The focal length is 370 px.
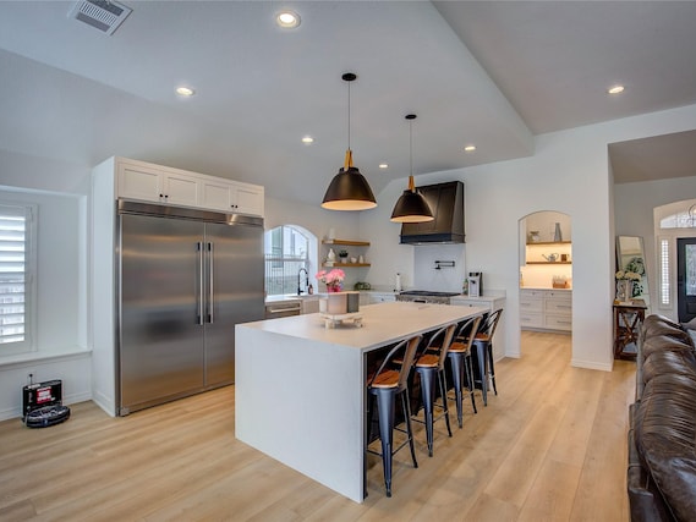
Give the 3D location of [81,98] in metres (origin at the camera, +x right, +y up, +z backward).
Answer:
(-2.30, 1.40, -3.16)

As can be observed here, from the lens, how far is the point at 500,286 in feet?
19.0

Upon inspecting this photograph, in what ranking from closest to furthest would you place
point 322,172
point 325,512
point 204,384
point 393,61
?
point 325,512 → point 393,61 → point 204,384 → point 322,172

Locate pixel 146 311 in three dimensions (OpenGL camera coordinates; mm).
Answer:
(-1977, -489, -3605)

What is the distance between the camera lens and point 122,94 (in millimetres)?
3303

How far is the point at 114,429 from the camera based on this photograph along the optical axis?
10.5 ft

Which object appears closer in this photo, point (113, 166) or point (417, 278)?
point (113, 166)

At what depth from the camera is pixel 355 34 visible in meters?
2.56

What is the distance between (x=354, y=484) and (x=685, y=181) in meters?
7.90

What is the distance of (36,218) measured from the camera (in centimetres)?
366

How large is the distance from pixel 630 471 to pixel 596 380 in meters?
4.00

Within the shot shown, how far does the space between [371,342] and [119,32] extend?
2.65m

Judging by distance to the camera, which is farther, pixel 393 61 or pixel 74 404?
pixel 74 404

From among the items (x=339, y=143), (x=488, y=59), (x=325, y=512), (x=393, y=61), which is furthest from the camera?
(x=339, y=143)

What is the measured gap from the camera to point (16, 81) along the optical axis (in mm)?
2831

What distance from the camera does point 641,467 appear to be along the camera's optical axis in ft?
3.97

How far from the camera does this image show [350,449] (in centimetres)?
228

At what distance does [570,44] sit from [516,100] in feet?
3.80

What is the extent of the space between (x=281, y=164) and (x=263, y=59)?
96.1 inches

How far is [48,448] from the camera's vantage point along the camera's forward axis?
2.86m

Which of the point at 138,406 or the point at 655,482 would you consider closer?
the point at 655,482

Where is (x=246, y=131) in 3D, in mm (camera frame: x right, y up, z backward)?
(-1179, 1501, -4291)

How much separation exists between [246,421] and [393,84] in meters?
3.09
